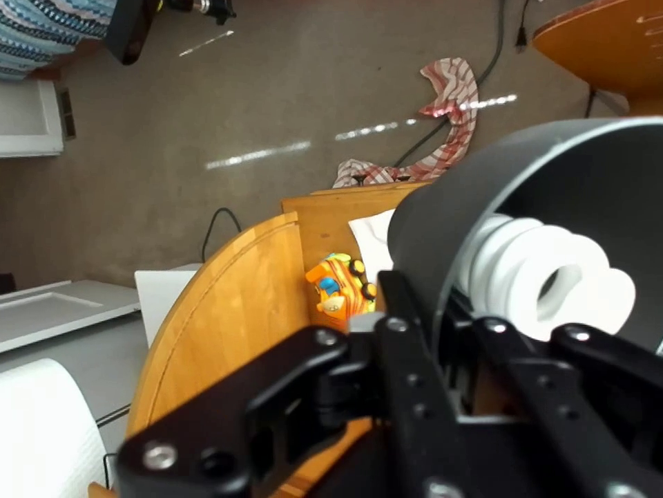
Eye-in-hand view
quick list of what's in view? Toy vehicle, wooden table, lamp shade, spiral bulb, red and white cloth, cables, black gripper
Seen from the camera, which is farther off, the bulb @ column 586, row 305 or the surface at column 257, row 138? The surface at column 257, row 138, by depth.
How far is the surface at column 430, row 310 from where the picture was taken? Around 0.14 m.
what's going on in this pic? A black gripper and a dark lamp shade with a white spiral bulb are in the foreground, above a round-edged wooden table and a carpeted floor with a striped cloth and cables on it.
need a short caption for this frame A gripper camera looks down at a wooden table with a small orange toy vehicle on it.
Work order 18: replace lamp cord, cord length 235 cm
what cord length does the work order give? The work order gives a cord length of 235 cm.
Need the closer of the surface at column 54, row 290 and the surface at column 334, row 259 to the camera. Closer: the surface at column 334, row 259
